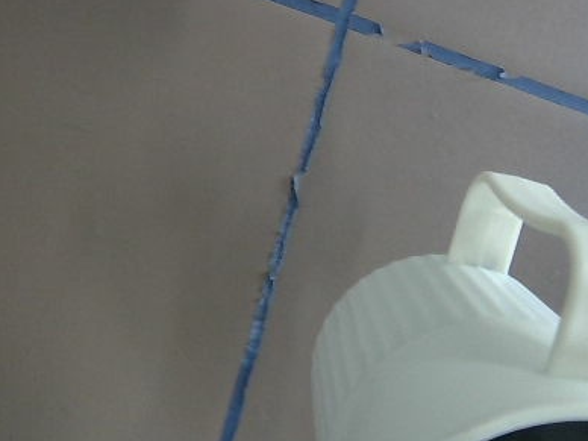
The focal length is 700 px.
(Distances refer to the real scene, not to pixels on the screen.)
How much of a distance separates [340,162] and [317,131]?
0.087ft

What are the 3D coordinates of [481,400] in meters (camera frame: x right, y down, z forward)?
(0.050, 0.048, 0.191)

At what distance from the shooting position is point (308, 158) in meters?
0.457

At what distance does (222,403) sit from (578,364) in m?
0.301

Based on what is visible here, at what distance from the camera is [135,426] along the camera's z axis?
45.3 centimetres

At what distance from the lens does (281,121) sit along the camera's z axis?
0.447 meters

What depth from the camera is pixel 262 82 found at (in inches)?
17.28

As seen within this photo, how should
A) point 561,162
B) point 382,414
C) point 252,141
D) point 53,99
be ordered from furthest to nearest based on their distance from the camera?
point 561,162, point 252,141, point 53,99, point 382,414

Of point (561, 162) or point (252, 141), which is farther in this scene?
point (561, 162)

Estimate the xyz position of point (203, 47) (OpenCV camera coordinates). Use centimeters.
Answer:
(-5.5, -10.6, 42.4)

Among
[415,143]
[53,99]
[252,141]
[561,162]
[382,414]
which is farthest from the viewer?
[561,162]

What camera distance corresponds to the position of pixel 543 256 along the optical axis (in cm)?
52.4

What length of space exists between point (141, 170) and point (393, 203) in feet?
0.557

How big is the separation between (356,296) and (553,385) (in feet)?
0.248

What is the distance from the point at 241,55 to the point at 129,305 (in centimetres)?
16.9

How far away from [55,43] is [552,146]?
1.139 ft

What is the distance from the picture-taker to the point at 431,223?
0.492 metres

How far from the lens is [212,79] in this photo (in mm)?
429

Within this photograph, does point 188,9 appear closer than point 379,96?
Yes

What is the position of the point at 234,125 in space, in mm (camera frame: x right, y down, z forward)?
(-37, -60, 438)

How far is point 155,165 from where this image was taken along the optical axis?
1.404 ft

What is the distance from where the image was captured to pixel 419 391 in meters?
0.204

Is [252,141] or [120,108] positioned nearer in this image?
[120,108]
